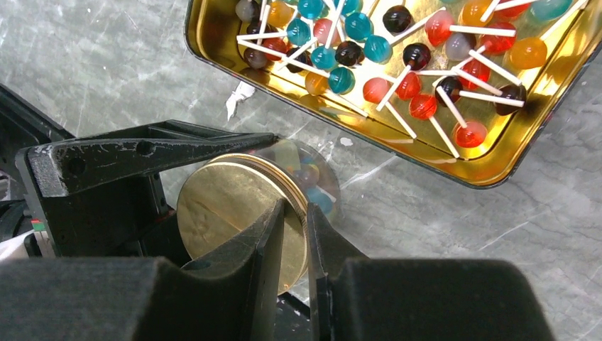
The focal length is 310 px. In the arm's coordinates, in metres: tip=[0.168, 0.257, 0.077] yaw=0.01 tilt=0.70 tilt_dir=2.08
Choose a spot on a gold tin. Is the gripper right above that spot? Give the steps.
Gold tin: pixel (573, 39)
Where the gripper would land: (313, 191)
Offset right in the image ≈ 0.111 m
Offset up in the image ≈ 0.076 m
Image right, in the arm's axes = (cos(yaw), sin(yaw)) = (cos(0.01), sin(0.01)) = (1.000, 0.010)
Image up, in the arm's axes = (-sin(yaw), cos(yaw)) = (-0.010, 1.000)
Move = offset right × image right + offset up × image up = 0.111 × (1.000, 0.010) + 0.076 × (-0.010, 1.000) = (0.110, 0.077) m
New position = tip + move = (0.168, 0.257) + (0.110, 0.077) = (0.278, 0.334) m
Length of the move = √(0.110² + 0.077²) = 0.134 m
Lined up (within 0.02 m)? 0.134 ≥ 0.02, so no
